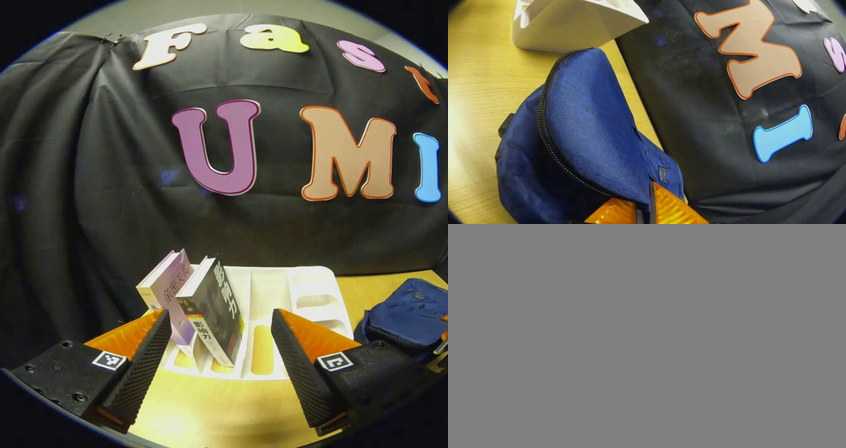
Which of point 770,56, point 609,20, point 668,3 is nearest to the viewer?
point 609,20

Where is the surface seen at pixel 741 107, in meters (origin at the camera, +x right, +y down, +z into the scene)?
(0.319, -0.018, 0.457)

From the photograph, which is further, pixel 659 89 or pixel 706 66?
pixel 659 89

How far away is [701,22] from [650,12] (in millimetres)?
218

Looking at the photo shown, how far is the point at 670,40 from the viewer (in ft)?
1.68

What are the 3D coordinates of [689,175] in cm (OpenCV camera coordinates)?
(17.1, 28.6, 55.7)

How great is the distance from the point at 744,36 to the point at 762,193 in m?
0.70

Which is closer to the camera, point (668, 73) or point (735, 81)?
point (735, 81)

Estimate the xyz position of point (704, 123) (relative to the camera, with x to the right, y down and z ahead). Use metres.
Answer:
(0.199, 0.046, 0.517)

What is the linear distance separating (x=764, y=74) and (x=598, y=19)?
1.665 feet

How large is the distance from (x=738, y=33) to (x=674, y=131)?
1.526ft

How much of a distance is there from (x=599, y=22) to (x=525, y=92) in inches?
7.07

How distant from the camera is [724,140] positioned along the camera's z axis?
495 mm

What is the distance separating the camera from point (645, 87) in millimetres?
589

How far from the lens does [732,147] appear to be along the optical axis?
48.4 cm

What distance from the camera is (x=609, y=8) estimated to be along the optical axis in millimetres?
190

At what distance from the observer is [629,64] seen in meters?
0.60

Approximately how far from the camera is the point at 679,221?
0.234 feet

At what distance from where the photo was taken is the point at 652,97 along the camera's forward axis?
0.58m

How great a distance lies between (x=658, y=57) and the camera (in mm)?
547

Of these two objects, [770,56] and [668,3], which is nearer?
[770,56]

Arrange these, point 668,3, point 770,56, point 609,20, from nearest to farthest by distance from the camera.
point 609,20 < point 770,56 < point 668,3

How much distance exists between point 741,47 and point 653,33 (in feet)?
1.08
